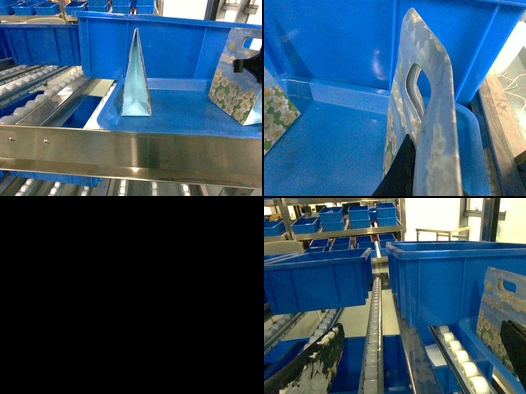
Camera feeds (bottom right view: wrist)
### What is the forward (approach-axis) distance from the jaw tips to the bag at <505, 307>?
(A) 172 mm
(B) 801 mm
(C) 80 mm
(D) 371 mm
A

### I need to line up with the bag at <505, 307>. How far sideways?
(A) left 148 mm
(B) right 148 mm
B

